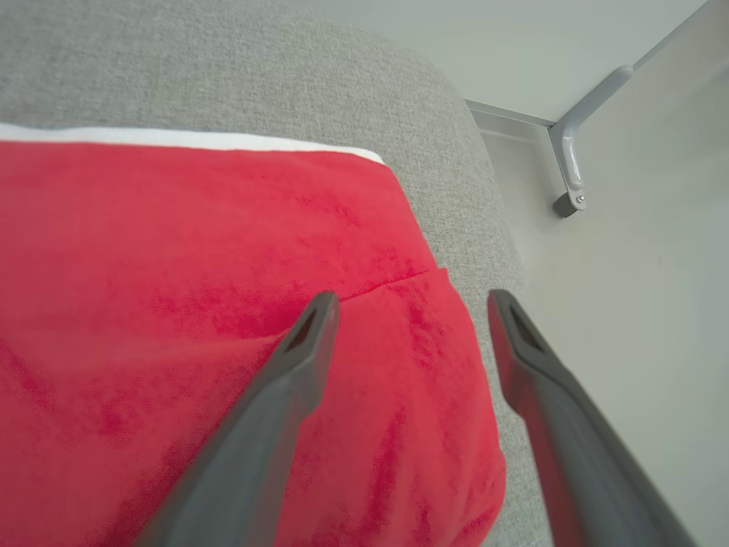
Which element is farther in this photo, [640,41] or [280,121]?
[640,41]

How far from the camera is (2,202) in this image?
0.121 m

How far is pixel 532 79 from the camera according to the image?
68.4cm

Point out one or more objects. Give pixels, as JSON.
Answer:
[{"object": "white band", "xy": [139, 137]}, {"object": "garment", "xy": [139, 303]}, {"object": "floor", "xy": [670, 303]}]

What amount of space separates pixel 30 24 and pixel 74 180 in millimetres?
83

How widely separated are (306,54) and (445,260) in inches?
5.62

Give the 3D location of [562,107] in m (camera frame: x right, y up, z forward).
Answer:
(0.425, 0.358, 0.763)

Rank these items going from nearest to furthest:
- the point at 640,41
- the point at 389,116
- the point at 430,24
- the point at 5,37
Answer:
the point at 5,37
the point at 389,116
the point at 430,24
the point at 640,41

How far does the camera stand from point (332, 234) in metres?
0.150

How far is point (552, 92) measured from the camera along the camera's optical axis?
721mm

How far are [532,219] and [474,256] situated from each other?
0.544 m

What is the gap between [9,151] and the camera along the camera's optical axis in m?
0.130

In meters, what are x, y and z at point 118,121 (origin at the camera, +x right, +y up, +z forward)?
(-0.096, 0.059, 0.150)

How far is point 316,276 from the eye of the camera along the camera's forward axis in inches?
5.59

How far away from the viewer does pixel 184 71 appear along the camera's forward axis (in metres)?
0.174

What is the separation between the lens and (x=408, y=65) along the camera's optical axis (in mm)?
266

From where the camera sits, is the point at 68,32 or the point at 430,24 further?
the point at 430,24

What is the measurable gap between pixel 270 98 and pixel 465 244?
12.6cm
